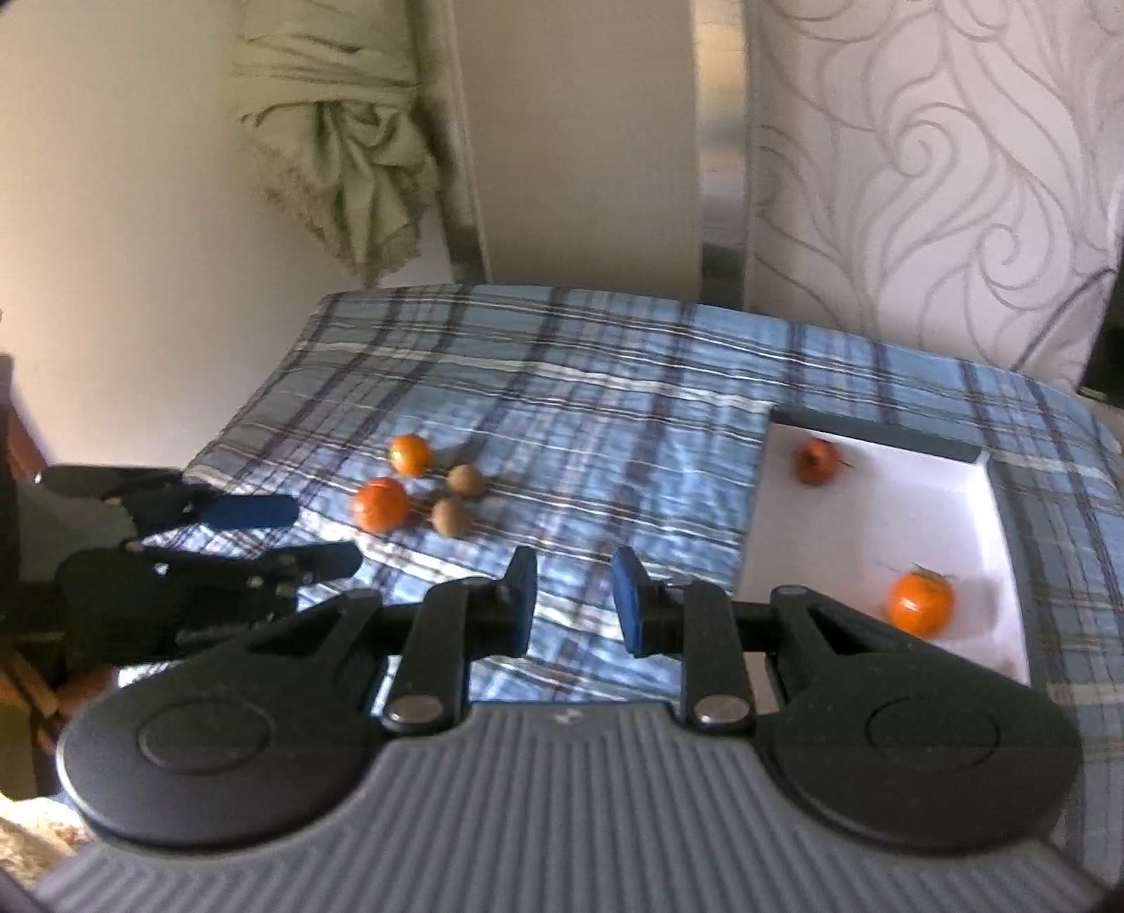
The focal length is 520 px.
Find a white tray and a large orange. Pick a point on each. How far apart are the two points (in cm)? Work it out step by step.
White tray: at (899, 508), depth: about 29.8 cm
Large orange: at (380, 505), depth: about 32.0 cm
Offset across the image: about 34.3 cm
Depth offset = 32.0 - 29.8 = 2.2 cm
Distance = sqrt(offset across the image^2 + depth offset^2) = sqrt(34.3^2 + 2.2^2) = 34.4 cm
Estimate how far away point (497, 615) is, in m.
0.090
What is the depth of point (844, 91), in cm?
41.6
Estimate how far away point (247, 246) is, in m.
0.533
